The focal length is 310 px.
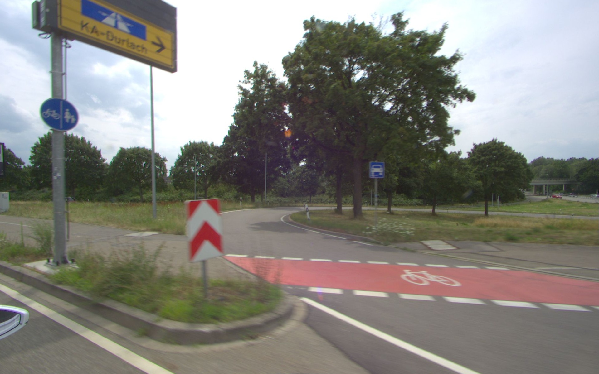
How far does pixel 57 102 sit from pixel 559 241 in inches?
554

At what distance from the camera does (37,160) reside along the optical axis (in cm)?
5004

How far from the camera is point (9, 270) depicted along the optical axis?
590 cm

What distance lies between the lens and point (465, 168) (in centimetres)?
4999

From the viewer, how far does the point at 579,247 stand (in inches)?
361

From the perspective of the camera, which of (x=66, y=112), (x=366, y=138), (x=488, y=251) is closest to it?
(x=66, y=112)

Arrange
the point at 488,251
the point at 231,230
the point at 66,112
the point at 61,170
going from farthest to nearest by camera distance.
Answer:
the point at 61,170 → the point at 231,230 → the point at 488,251 → the point at 66,112

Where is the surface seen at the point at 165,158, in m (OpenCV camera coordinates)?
(-25.94, -6.43, 59.25)

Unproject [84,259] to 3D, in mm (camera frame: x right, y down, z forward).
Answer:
(-3773, 1132, 5373)

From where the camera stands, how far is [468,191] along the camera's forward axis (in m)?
50.0

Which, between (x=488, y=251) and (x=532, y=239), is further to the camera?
(x=532, y=239)

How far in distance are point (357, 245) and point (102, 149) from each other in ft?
199

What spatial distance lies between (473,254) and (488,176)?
50.8 metres

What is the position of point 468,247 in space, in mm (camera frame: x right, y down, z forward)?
(5494, 1715, 9984)

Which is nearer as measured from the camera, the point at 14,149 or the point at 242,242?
the point at 242,242

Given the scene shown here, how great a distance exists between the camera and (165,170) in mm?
59855

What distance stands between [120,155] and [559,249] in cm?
6058

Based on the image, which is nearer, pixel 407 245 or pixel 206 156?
pixel 407 245

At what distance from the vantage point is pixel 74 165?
51717 millimetres

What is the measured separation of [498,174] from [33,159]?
7719cm

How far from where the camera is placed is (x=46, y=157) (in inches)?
1945

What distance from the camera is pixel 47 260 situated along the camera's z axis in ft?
20.4

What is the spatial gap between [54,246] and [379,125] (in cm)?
1327
